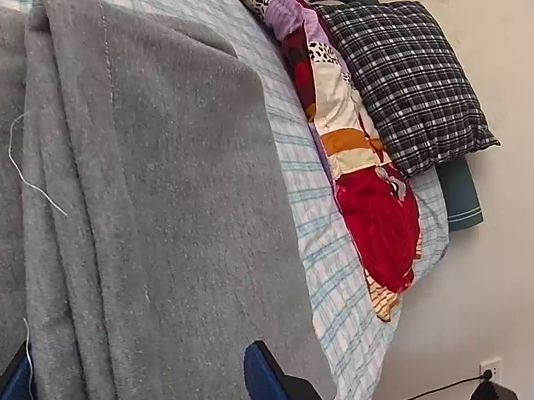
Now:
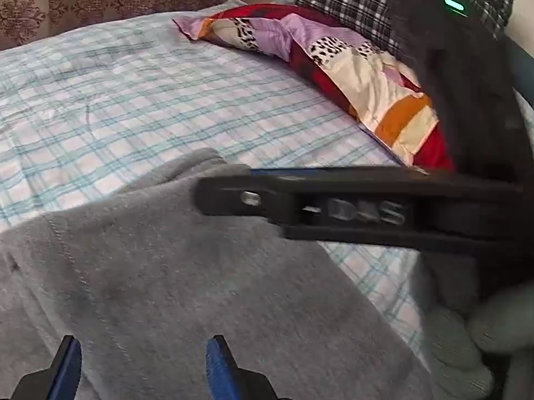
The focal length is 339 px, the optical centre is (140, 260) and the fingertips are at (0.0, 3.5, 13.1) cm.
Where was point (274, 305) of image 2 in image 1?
[247, 204]
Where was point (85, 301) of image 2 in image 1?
[107, 92]
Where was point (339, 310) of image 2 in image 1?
[290, 240]
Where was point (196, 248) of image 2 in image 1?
[210, 115]
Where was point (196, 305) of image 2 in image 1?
[193, 164]
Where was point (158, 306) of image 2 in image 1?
[168, 141]
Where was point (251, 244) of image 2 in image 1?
[247, 142]
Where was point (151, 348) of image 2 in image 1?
[143, 178]
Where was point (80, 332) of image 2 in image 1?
[95, 114]
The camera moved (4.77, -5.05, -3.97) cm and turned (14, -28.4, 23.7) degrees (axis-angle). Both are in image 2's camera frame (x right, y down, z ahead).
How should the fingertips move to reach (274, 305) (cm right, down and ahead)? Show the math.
Same point in image 1: (247, 204)
Lens distortion: small
Without the rotation = (247, 204) rotated by (-14, 28.4, -23.7) degrees = (447, 191)
Disparity in x = 447 - 274 = 173 px
Pixels from centre = 447 - 140 = 307 px
Depth = (focal length * move right - pixels from centre * move ahead) / disparity = (339 * 4.77 - 307 * (-3.97)) / 173 = (1617.03 - (-1218.79)) / 173 = 2835.82 / 173 = 16.4 cm
Right of the camera: about 6.9 cm
Down from the camera: about 2.3 cm
Offset = (right, down, depth) - fingertips = (6.9, 2.3, 16.4) - (0.0, 3.5, 13.1) = (6.9, -1.2, 3.3) cm
Between the fingers? no
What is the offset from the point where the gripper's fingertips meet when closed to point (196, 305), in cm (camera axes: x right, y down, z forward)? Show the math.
Same point in image 1: (193, 164)
Lens distortion: small
Without the rotation = (193, 164) rotated by (-14, 28.4, -23.7) degrees = (347, 185)
Disparity in x = 347 - 196 = 151 px
Pixels from centre = 347 - 140 = 207 px
Depth = (focal length * move right - pixels from centre * move ahead) / disparity = (339 * 4.77 - 207 * (-3.97)) / 151 = (1617.03 - (-821.79)) / 151 = 2438.82 / 151 = 16.2 cm
Right of the camera = (x - centre x) * depth / focal length = (196 - 140) * 16.2 / 339 = 2.7 cm
Down from the camera = (y - centre y) * depth / focal length = (305 - 260) * 16.2 / 339 = 2.2 cm
Offset = (right, down, depth) - fingertips = (2.7, 2.2, 16.2) - (0.0, 3.5, 13.1) = (2.7, -1.3, 3.1) cm
Between the fingers? no
